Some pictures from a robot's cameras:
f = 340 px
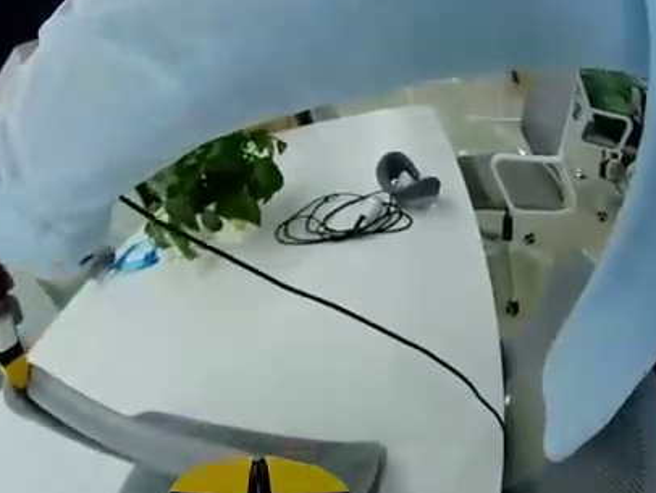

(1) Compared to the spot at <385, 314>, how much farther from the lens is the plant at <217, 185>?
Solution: 20.4 cm
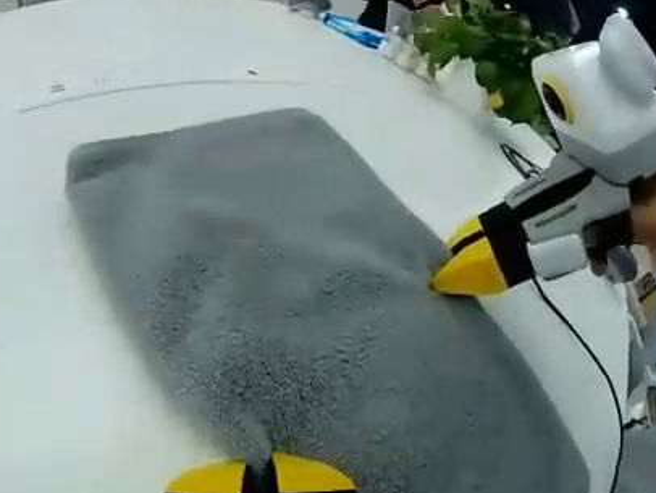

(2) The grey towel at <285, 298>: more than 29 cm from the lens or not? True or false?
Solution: False
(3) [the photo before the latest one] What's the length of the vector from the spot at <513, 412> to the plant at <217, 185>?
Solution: 69.6 cm
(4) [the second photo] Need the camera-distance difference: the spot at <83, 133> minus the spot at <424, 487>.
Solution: 7.6 cm
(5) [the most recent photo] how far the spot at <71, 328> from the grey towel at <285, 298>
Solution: 9.2 cm
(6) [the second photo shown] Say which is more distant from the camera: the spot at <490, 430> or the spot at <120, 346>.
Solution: The spot at <490, 430>
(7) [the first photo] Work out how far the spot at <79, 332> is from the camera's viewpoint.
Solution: 72.2 cm
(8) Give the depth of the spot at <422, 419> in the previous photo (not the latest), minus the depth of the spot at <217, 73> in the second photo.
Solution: 5.0 cm
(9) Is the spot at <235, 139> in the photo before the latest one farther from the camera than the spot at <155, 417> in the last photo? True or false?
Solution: True
